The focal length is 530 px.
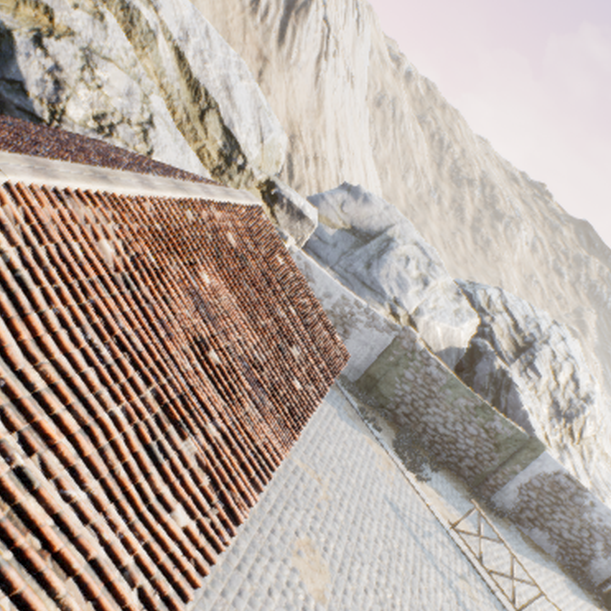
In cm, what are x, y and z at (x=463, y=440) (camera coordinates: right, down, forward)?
(616, 535, 1992)

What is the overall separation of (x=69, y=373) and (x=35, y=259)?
1.26 meters

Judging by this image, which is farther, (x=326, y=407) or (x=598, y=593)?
(x=598, y=593)

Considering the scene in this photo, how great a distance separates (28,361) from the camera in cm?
436

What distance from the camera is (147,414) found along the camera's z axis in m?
5.21

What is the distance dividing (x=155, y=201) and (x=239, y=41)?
34.1 m

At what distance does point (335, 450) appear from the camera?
15.4 metres

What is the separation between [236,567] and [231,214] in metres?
6.71

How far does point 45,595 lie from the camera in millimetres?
3325

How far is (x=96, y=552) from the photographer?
12.3ft

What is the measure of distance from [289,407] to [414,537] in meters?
8.39

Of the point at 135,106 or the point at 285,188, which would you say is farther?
the point at 285,188

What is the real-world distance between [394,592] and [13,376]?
10.5m

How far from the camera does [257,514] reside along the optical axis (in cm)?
1069

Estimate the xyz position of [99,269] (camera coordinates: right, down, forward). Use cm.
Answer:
(-223, -34, 586)

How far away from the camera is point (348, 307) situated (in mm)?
19818

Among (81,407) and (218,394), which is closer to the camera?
(81,407)

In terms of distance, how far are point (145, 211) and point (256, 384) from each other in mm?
2869

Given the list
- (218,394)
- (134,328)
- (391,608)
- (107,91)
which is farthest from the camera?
(107,91)

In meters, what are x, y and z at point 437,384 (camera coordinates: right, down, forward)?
(5.04, 3.14, 19.89)

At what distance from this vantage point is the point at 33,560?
11.0 feet

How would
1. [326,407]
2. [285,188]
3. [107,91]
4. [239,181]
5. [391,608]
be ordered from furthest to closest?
[285,188] > [239,181] > [326,407] > [107,91] > [391,608]

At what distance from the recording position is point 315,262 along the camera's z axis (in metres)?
19.6
